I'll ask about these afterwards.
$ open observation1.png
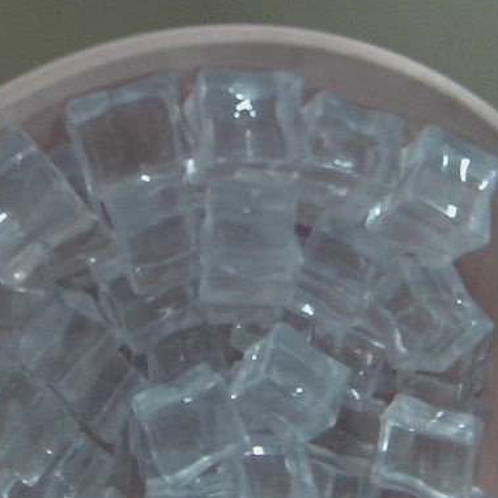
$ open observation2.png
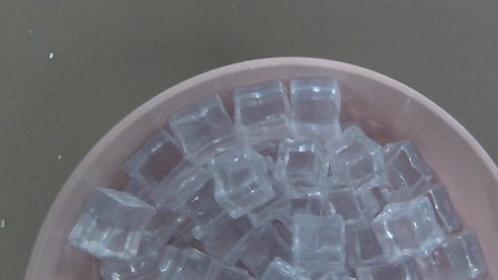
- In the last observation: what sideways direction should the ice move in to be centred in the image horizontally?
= right
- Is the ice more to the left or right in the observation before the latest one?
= right
